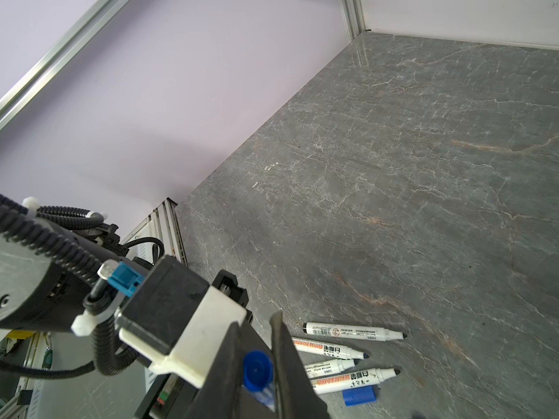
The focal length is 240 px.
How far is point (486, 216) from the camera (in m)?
0.295
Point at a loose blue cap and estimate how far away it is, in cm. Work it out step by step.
Pixel: (358, 395)
Endpoints: (343, 398), (374, 393)
Size in pixels = √((374 - 343)² + (398 - 393)²) = 31 px
Real size ≈ 3.4 cm
Depth = focal length · real size / size in pixels = 240 · 3.4 / 31 = 26.3 cm
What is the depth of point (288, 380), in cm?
6.3
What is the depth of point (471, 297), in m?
0.265
